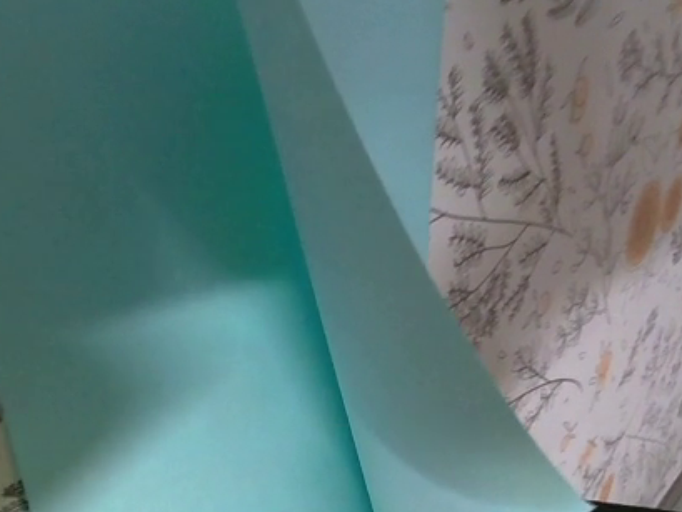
* **nearer of the spot at pixel (411, 261) and the spot at pixel (619, 456):** the spot at pixel (411, 261)
* **the spot at pixel (629, 429) depth (from camera):** 0.357 m
* **which farther the spot at pixel (257, 229) vs the spot at pixel (392, 154):** the spot at pixel (392, 154)
* **nearer to lens (the spot at pixel (177, 85) / the spot at pixel (389, 165)):** the spot at pixel (177, 85)
* **3D dist the spot at pixel (392, 154) to the spot at pixel (619, 456):** 0.296 m
